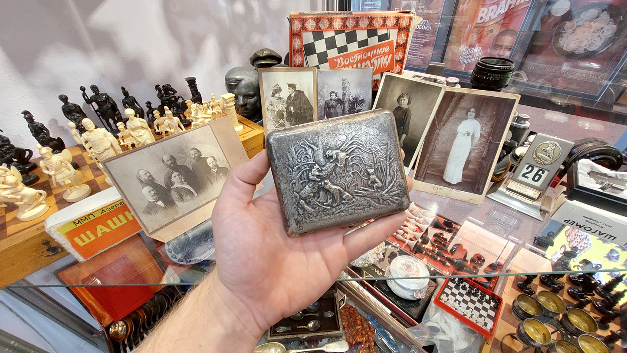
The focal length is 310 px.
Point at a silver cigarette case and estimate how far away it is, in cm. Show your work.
Pixel: (337, 171)
Opposite edges: (276, 187), (400, 157)
Size in the image = sqrt((400 - 276)**2 + (187 - 157)**2) = 128 px
Real size ~ 11.6 cm
Distance = focal length * real size / size in the image = 310 * 11.6 / 128 = 28.1 cm
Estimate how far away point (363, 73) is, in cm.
41.2
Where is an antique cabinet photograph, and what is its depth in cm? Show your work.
Pixel: (175, 174)
Opposite edges: (125, 199), (237, 140)
Size in the image = sqrt((237 - 125)**2 + (199 - 140)**2) = 127 px
Real size ~ 14.3 cm
Distance = focal length * real size / size in the image = 310 * 14.3 / 127 = 34.9 cm
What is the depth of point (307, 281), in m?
0.307
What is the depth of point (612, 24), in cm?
39.0
